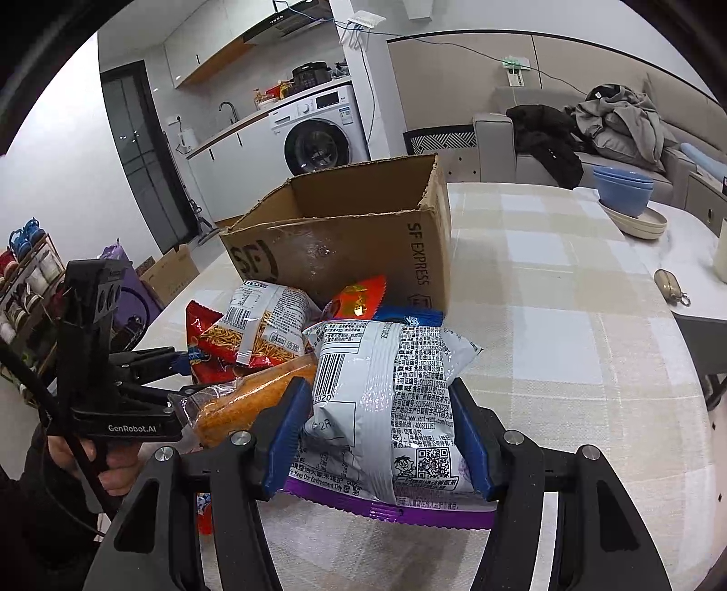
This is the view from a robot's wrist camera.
Estimate the extra distance from the camera to the surface at (x=500, y=172) compared with the white snack bag at (x=386, y=400).
A. 59 cm
B. 198 cm
C. 108 cm
-> C
Quick one: depth of the surface at (x=496, y=297)?
A. 17 cm
B. 67 cm
C. 27 cm
D. 42 cm
-> C
The surface at (x=374, y=345) and the surface at (x=455, y=196): which of them is farther from the lens?
A. the surface at (x=374, y=345)
B. the surface at (x=455, y=196)
-> B
